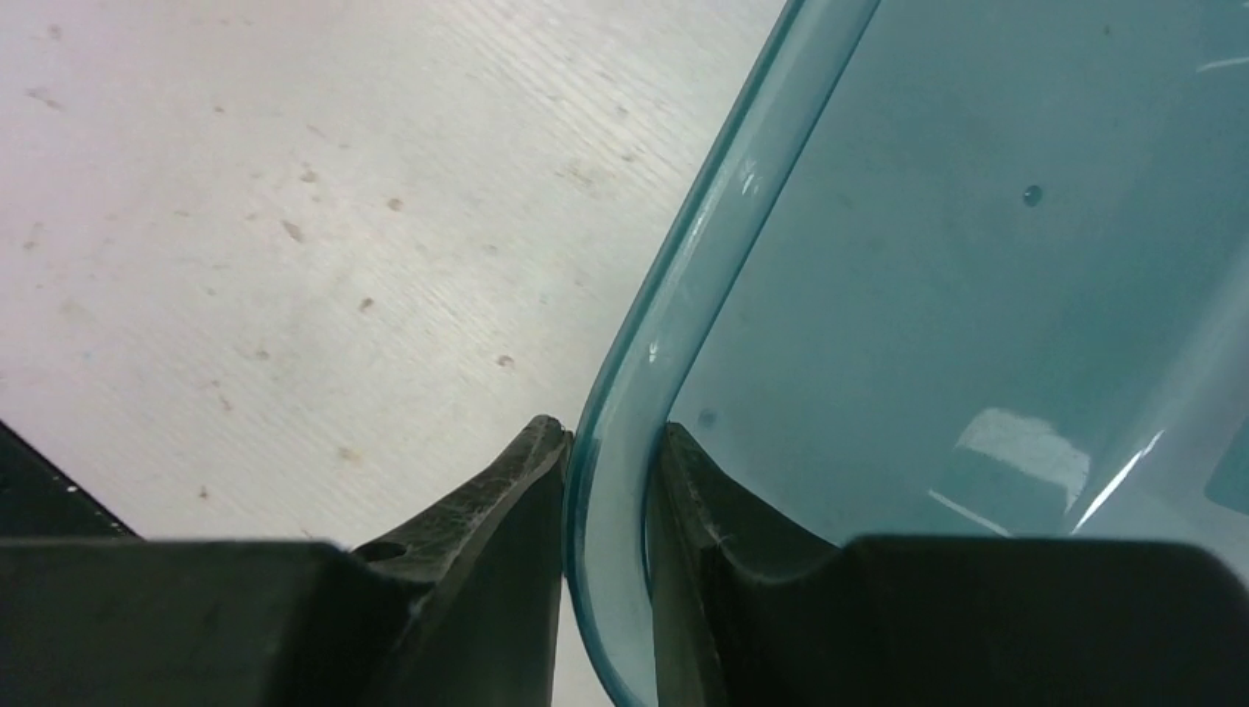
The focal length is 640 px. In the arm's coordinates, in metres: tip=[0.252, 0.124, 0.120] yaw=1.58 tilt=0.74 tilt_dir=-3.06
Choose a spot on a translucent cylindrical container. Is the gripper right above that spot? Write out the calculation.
Translucent cylindrical container: pixel (934, 335)
Where the gripper would land: (606, 430)
Offset right in the image ≈ 0.121 m
Offset up in the image ≈ 0.012 m
Image right, in the arm's axes = (cos(yaw), sin(yaw)) = (cos(1.58), sin(1.58)) = (-0.009, 1.000)
Image up, in the arm's axes = (-sin(yaw), cos(yaw)) = (-1.000, -0.009)
Move = offset right · image right + offset up · image up = 0.121 · (-0.009, 1.000) + 0.012 · (-1.000, -0.009) = (-0.013, 0.121) m
Goal = tip + move = (0.252, 0.124) + (-0.013, 0.121) = (0.239, 0.245) m
Distance to move = √((-0.013)² + 0.121²) = 0.122 m
Lined up (within 0.02 m)? 0.122 ≥ 0.02, so no
